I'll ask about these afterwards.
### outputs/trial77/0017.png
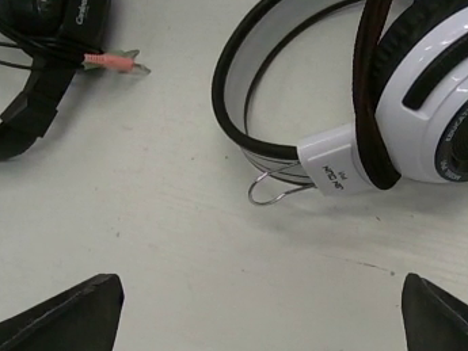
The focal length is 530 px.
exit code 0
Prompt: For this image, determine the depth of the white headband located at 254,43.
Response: 35.5 cm

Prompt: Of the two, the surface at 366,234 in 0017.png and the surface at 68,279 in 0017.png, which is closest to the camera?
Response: the surface at 366,234 in 0017.png

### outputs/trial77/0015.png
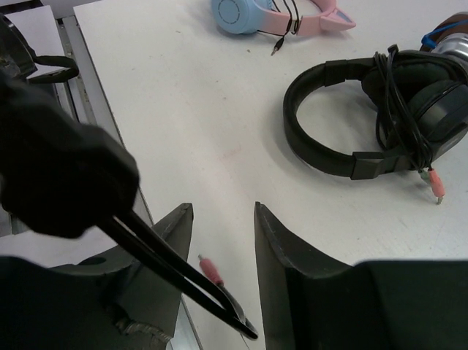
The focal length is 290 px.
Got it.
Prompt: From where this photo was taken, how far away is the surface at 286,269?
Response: 6.6 cm

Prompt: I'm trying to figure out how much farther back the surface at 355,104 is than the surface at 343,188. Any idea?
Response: 6.4 cm

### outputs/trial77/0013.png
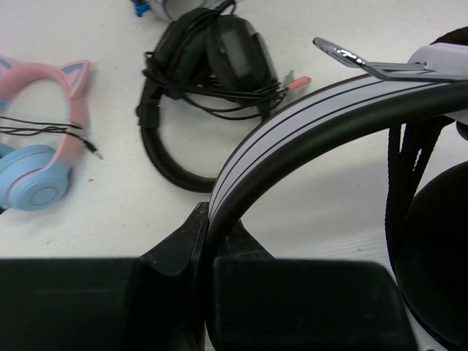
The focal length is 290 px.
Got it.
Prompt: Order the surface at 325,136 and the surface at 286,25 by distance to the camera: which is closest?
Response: the surface at 325,136

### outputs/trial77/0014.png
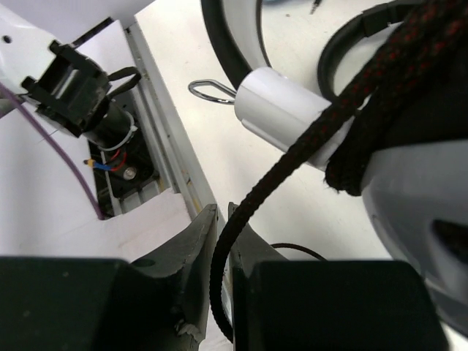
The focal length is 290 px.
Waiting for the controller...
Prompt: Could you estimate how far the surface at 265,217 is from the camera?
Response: 30.4 cm

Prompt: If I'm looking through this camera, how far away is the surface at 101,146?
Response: 40.4 cm

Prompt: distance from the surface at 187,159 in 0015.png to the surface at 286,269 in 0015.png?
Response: 25.5 cm

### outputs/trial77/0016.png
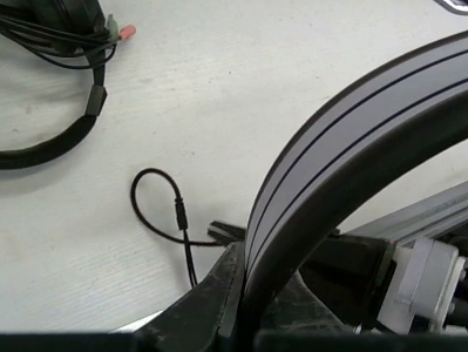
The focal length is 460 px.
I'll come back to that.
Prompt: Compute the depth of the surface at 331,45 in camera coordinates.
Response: 52.6 cm

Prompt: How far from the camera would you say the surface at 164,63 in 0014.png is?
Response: 46.7 cm

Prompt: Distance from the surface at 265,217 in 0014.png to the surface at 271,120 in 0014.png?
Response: 23.8 cm

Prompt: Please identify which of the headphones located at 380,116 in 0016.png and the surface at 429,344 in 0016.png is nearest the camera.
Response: the surface at 429,344 in 0016.png

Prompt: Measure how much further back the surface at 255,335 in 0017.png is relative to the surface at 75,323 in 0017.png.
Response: 18.9 cm

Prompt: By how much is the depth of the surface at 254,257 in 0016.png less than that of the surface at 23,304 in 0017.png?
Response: 27.9 cm

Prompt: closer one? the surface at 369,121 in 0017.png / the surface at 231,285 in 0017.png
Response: the surface at 369,121 in 0017.png

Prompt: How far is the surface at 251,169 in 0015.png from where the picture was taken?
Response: 30.2 cm

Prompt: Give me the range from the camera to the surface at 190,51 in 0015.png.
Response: 41.4 cm

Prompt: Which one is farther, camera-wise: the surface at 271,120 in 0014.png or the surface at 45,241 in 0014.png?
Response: the surface at 45,241 in 0014.png

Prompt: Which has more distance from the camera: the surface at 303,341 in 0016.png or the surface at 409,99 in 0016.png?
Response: the surface at 409,99 in 0016.png

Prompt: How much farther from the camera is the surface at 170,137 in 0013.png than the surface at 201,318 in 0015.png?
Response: 12.9 cm

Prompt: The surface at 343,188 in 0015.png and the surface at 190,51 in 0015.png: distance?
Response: 29.0 cm

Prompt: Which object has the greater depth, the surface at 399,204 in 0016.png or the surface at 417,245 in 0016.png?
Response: the surface at 399,204 in 0016.png

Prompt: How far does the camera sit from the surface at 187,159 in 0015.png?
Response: 31.0 cm

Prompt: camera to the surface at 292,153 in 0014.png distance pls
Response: 6.5 cm

